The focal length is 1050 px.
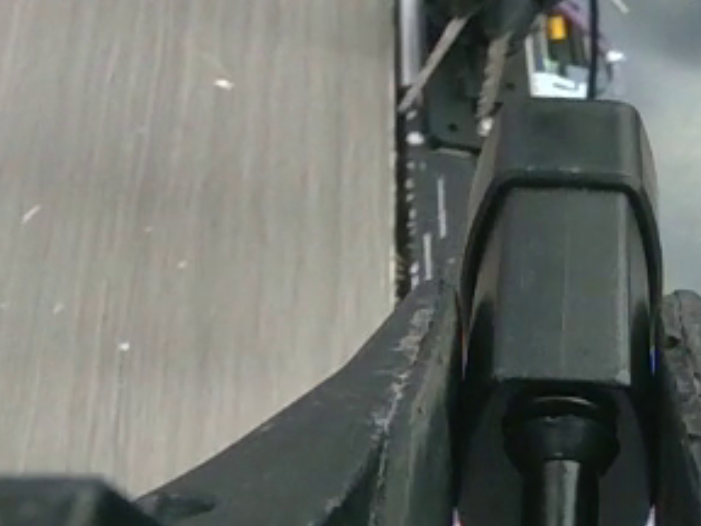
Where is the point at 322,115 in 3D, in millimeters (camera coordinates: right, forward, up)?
(-14, 598, 83)

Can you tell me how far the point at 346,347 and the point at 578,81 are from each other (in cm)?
25.6

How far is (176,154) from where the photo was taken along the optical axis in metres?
0.56

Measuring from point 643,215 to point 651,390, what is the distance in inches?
1.07

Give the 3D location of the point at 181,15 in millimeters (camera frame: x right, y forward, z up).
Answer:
(-90, 597, 136)

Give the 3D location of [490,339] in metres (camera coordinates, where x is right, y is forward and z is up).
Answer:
(0.016, 0.121, -0.009)

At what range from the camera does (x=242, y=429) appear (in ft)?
1.66

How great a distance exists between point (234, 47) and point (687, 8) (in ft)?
1.14

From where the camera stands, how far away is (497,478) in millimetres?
124

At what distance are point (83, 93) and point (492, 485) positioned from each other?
0.47 meters

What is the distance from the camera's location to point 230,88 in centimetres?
58.7

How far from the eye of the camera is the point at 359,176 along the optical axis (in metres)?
0.59

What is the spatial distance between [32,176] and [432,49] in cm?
24.1

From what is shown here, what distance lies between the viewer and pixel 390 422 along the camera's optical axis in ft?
0.31

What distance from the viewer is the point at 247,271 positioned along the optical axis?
0.54 meters

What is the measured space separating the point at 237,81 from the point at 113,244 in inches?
4.75

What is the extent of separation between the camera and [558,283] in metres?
0.12

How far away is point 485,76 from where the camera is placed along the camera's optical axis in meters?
0.63
